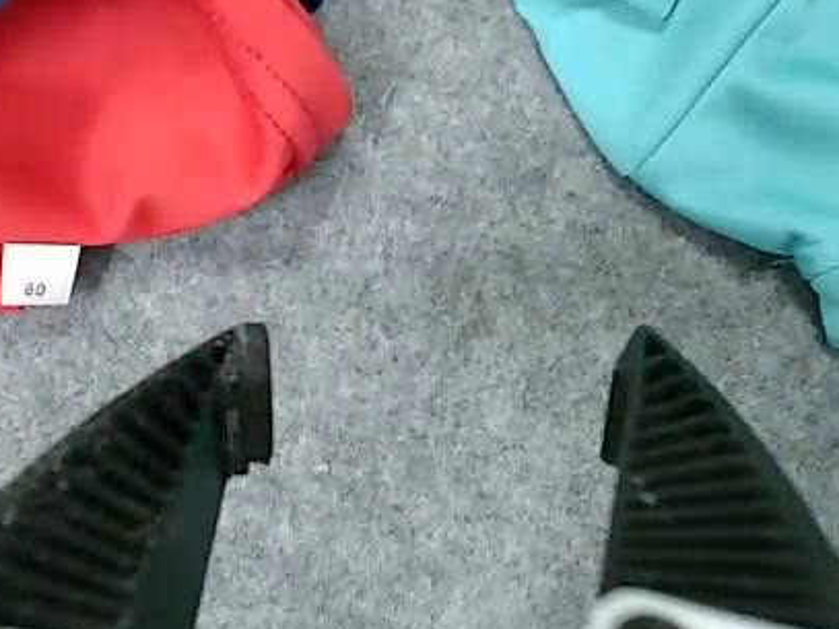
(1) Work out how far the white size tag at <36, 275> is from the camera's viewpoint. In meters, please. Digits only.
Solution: 0.202
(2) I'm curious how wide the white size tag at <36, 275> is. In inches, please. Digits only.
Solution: 0.6
